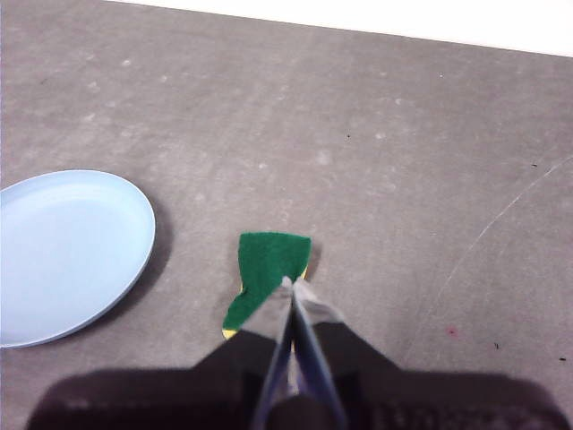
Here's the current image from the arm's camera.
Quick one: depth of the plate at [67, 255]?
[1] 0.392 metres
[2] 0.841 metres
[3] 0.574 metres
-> 1
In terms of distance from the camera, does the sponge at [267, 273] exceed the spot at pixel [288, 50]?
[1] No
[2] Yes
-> 1
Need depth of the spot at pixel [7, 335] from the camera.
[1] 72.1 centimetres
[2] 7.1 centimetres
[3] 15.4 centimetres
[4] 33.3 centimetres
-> 4
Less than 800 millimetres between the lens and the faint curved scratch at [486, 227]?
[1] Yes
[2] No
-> 1
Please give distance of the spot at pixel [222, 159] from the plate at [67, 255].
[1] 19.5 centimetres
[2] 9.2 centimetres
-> 1
